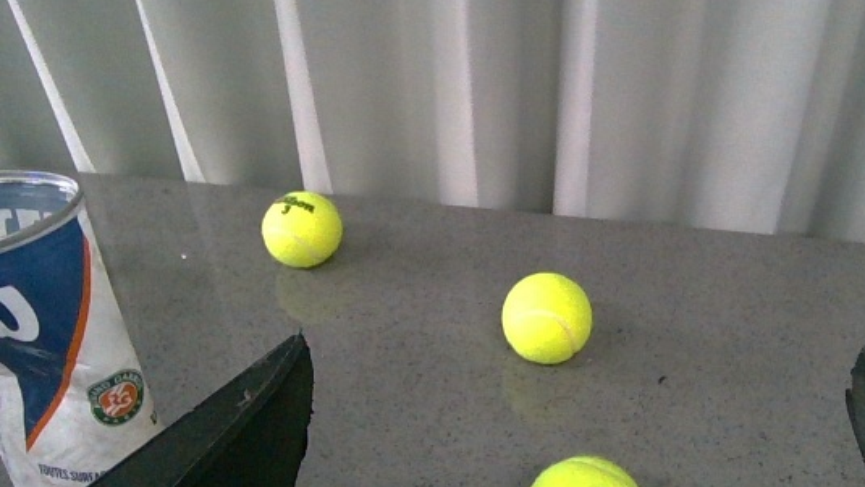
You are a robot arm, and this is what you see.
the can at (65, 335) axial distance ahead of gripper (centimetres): 10.8
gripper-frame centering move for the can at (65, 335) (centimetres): left: 17.8, down: 9.0
